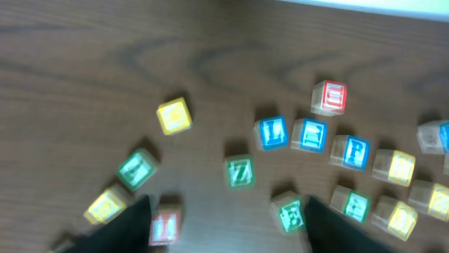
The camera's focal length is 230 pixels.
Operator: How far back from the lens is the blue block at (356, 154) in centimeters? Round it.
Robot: Depth: 27 cm.
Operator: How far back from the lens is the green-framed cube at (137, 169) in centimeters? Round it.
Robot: Depth: 25 cm.
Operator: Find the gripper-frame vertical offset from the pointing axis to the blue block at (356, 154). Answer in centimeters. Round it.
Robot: You'd move 8 cm down.
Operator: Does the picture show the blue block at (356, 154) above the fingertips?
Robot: Yes.
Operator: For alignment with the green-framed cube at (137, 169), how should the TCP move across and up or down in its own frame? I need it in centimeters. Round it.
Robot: Go 10 cm left and 8 cm down.
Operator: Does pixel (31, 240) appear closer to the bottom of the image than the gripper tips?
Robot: Yes.
